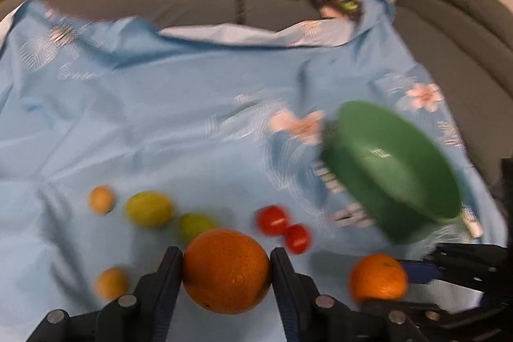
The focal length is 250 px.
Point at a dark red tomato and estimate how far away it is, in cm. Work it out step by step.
Pixel: (272, 219)
Edge pixels: (256, 220), (289, 220)
Size in the image = 289 - 256 = 33 px
Real size ≈ 3.1 cm
Depth = focal length · real size / size in the image = 250 · 3.1 / 33 = 23.5 cm
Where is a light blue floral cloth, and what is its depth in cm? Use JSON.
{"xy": [126, 106], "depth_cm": 31.8}
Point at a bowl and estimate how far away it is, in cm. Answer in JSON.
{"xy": [387, 163], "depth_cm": 33.3}
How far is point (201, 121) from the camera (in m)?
0.28
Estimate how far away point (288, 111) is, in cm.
35.9
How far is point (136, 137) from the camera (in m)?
0.25
